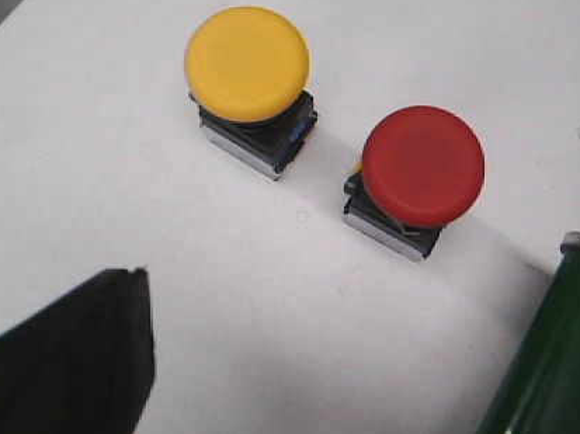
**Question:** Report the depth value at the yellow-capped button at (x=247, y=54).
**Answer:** 0.217 meters

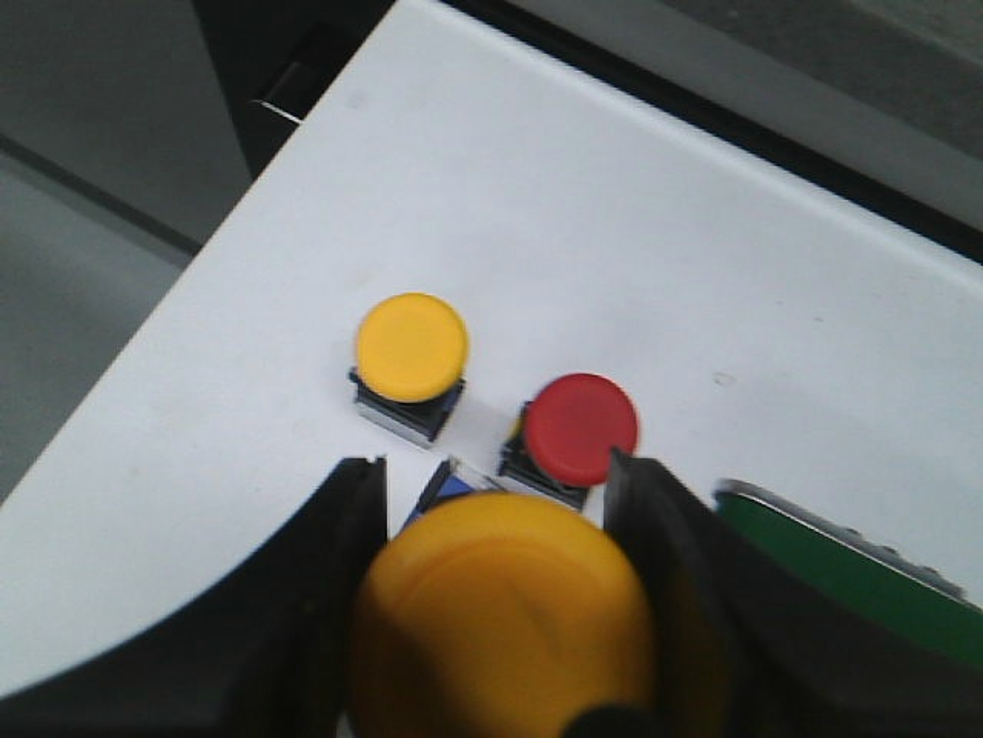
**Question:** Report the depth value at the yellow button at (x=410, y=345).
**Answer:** 0.251 meters

